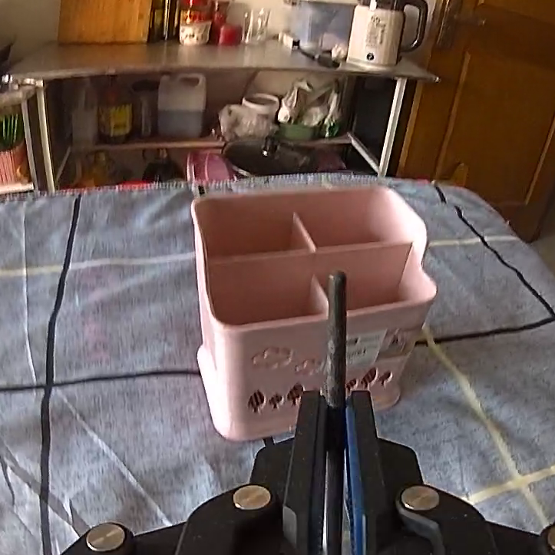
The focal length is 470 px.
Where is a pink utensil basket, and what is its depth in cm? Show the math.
Location: (277, 262)
Edges: (201, 319), (430, 304)
Size in pixels = √((430 - 201)² + (319 - 304)²) = 229 px
True size ≈ 14.2 cm
Distance from the camera = focal length × true size / size in pixels = 470 × 14.2 / 229 = 29.1 cm
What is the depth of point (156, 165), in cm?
153.7
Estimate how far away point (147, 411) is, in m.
0.315
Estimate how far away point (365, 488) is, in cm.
8.1
